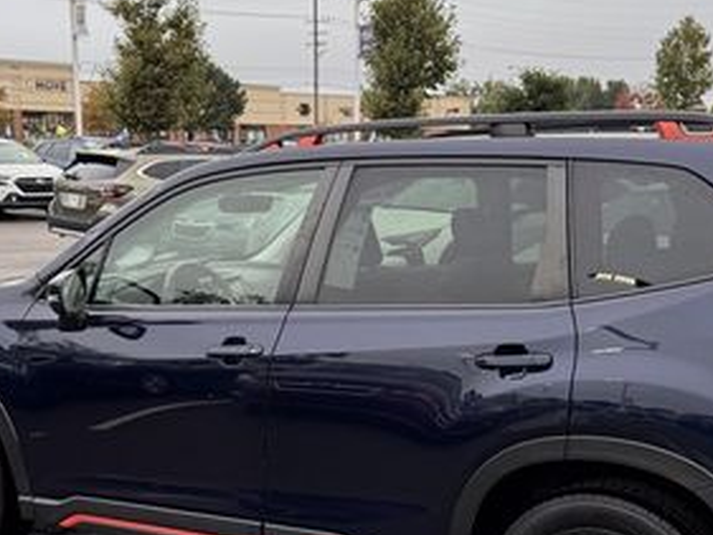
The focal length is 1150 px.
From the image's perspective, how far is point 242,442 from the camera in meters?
3.78

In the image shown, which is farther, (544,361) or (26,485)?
(26,485)

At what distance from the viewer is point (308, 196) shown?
395 centimetres

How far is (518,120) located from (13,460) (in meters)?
2.29

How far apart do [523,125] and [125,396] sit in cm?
167

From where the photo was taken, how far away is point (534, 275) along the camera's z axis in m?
3.43

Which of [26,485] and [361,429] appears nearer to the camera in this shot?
[361,429]

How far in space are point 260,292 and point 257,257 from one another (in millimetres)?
206

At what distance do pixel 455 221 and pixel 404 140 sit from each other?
43 cm

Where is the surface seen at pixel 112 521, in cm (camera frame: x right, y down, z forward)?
(-89, 92, 416)

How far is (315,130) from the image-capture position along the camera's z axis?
163 inches

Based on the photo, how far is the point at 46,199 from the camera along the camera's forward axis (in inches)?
949

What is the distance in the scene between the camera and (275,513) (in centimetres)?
375

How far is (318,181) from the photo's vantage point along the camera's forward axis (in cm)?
393

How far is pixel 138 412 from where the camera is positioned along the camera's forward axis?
4.00m

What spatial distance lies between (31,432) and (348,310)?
145 cm

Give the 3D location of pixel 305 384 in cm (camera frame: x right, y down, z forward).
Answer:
(-16, 37, 363)

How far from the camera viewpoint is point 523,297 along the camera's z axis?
134 inches

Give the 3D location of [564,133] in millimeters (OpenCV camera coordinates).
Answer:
(718, -461, 3975)

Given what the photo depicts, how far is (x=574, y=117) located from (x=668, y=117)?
30 cm
